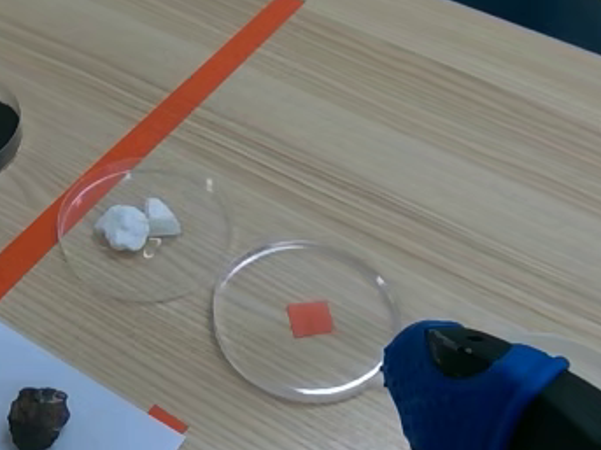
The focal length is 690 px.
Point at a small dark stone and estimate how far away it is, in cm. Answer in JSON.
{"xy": [37, 417], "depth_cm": 28.4}
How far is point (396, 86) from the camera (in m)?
0.432
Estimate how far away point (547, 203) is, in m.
0.383
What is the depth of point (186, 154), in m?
0.395
